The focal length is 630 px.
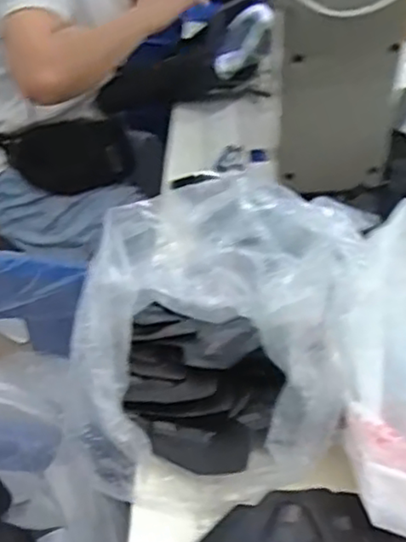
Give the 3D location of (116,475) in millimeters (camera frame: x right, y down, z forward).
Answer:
(-68, 163, 480)

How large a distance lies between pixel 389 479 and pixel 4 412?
0.478 metres

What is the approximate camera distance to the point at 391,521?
0.426 m

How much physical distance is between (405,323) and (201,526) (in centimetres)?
23.0

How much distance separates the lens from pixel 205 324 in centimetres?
58.8

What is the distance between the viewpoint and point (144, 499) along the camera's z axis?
473 millimetres

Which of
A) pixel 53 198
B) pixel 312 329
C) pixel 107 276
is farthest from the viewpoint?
pixel 53 198

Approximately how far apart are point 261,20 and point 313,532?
108.4 centimetres

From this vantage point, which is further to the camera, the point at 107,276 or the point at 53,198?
the point at 53,198

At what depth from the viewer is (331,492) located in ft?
1.625

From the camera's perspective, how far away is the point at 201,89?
1.328m

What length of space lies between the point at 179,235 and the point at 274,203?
3.88 inches

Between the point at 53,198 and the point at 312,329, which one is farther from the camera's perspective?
the point at 53,198

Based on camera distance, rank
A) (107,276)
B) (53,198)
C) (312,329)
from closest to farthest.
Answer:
(312,329), (107,276), (53,198)

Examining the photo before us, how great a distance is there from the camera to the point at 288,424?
49.4 cm

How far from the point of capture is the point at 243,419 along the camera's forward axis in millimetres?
530

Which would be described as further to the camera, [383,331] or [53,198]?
[53,198]

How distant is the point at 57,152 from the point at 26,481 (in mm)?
741

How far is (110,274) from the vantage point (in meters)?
0.564

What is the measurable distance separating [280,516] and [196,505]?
70 mm

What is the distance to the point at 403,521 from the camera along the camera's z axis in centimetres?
42.3

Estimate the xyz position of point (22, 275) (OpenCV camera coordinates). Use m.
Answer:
(-0.329, 0.010, 1.127)

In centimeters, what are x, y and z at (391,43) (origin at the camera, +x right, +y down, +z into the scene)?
(20.7, -24.8, 82.9)
